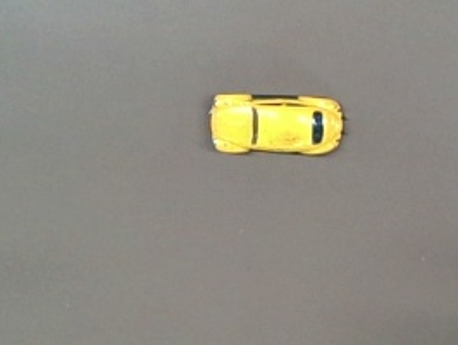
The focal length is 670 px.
The bright yellow beetle car at x=290, y=125, length end to end? Reply in plain English.
I'd put the bright yellow beetle car at x=290, y=125 at 10.6 cm.
What's the minimum gripper opening that fits around the bright yellow beetle car at x=290, y=125? Reply in plain English.
4.5 cm
Checking: how far is the bright yellow beetle car at x=290, y=125 from my camera right now? Reply in plain English.
Looks like 52.2 cm.
